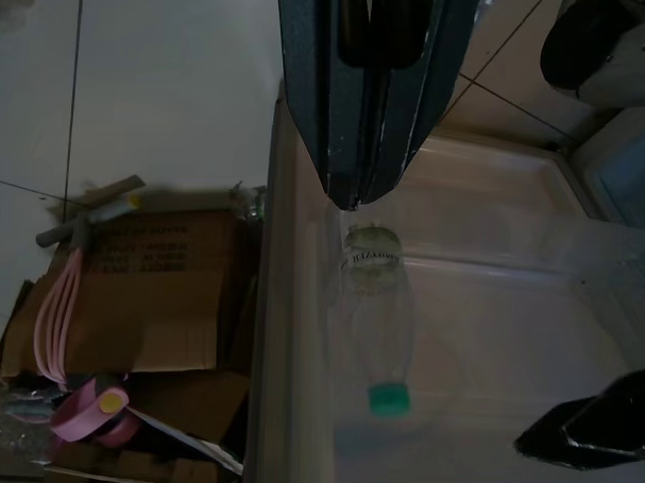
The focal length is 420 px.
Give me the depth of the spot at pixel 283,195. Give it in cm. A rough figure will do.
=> Roughly 50 centimetres.
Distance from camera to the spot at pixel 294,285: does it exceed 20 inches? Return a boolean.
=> false
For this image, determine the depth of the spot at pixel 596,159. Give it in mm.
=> The spot at pixel 596,159 sits about 727 millimetres away.
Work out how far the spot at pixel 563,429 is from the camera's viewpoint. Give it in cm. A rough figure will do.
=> Estimated at 17 centimetres.
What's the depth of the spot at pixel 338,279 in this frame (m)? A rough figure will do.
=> Roughly 0.40 metres from the viewpoint.
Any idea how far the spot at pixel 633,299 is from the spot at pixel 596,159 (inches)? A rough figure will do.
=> I get 13 inches.
